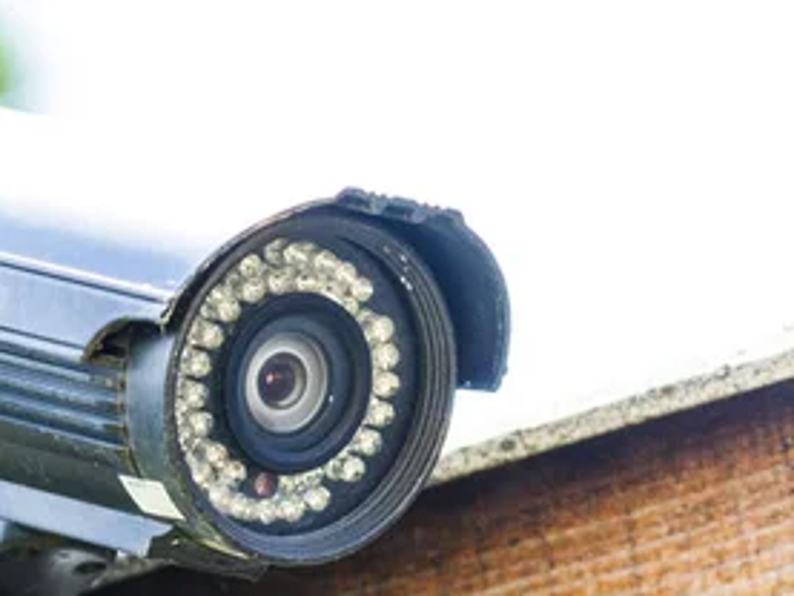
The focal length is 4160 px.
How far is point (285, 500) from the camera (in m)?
0.90
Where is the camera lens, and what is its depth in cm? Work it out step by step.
Pixel: (296, 382)
Opposite edges: (273, 471), (316, 299)
Size in the image = √((316 − 273)² + (471 − 299)²) = 177 px
Actual size ≈ 3.8 cm
Distance = focal length × actual size / size in the image = 4160 × 3.8 / 177 = 89.3 cm
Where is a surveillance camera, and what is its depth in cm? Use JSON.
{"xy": [90, 454], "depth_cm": 89.7}
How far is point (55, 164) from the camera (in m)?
0.93
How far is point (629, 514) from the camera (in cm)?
97.7
